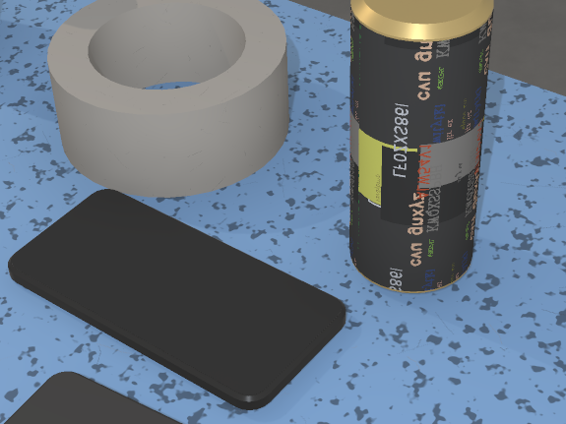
The phone at (180, 297) and the can at (416, 126) sit about 12.7cm from each other.
From the surface at (540, 49) to the surface at (441, 384) it is 191.7cm.
distance from the surface at (134, 273) to the surface at (345, 119) is roughly 15.2cm
Relative to the camera, the surface at (345, 119) sits at a depth of 65.0cm.
The phone at (180, 297) lies at roughly 54.4cm from the camera.
The camera's distance to the surface at (527, 115) is greater than its distance to the surface at (441, 384) by 13.3cm.
